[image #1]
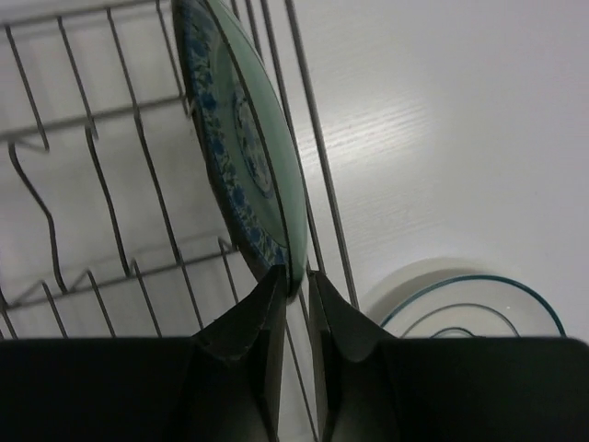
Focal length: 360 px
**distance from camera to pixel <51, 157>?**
0.250 m.

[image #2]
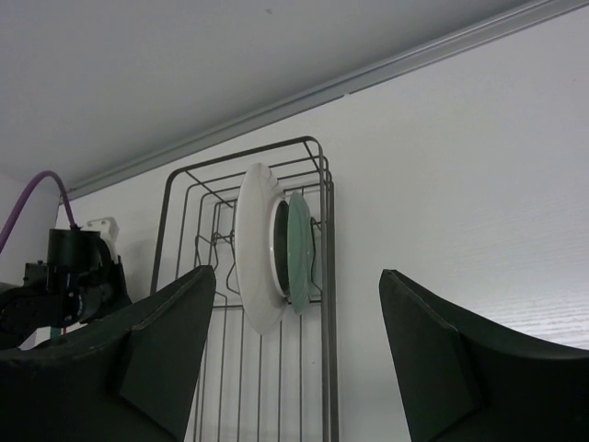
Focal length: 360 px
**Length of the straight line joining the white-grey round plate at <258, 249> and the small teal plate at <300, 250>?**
0.051 m.

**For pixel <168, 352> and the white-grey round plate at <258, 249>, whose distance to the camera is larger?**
The white-grey round plate at <258, 249>.

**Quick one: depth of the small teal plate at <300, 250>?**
0.392 m.

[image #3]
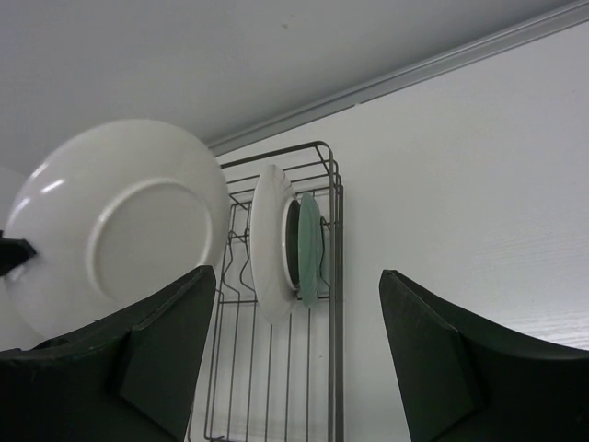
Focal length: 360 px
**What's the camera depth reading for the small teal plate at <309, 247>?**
0.418 m.

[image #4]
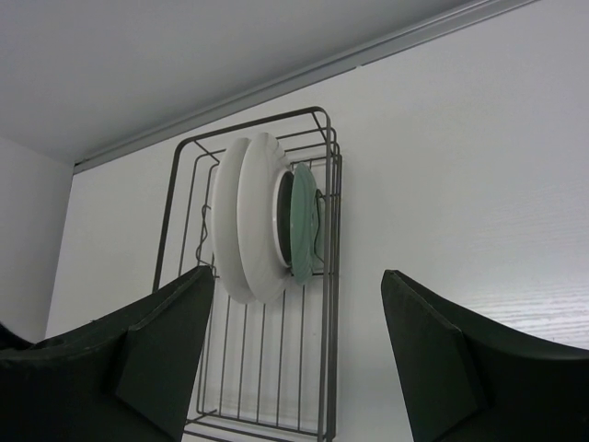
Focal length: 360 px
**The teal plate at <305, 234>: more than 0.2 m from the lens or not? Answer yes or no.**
Yes.

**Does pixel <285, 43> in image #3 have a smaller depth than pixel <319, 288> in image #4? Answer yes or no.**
No.

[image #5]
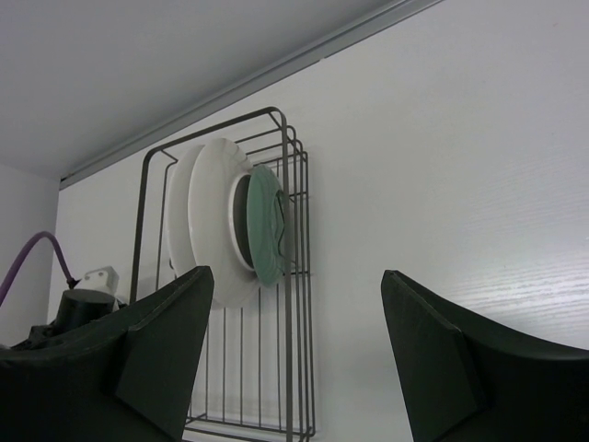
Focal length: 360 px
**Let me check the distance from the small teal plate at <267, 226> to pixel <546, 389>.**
0.354 m.

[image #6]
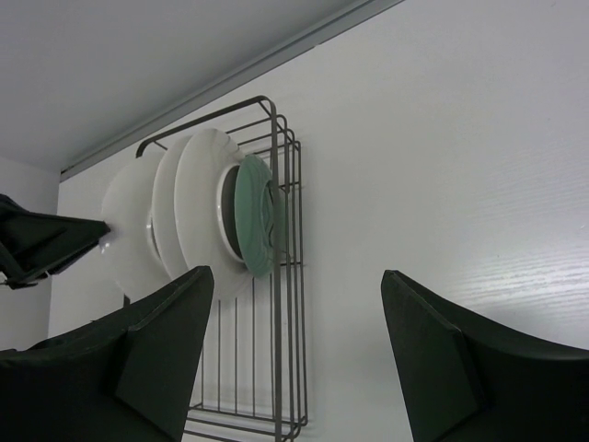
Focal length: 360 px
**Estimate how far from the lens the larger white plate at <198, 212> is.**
0.359 m.

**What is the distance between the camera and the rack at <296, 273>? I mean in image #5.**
0.478 m.

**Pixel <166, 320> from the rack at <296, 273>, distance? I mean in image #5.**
0.382 m.

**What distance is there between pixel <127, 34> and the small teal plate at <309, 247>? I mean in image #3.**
0.446 m.

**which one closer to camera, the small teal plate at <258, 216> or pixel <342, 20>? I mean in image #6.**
The small teal plate at <258, 216>.

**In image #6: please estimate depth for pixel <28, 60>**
0.602 m.

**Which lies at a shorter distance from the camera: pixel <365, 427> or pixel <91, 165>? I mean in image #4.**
Pixel <365, 427>.

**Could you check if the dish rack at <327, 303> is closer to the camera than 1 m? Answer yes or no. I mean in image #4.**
Yes.

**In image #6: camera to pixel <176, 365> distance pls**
0.108 m.

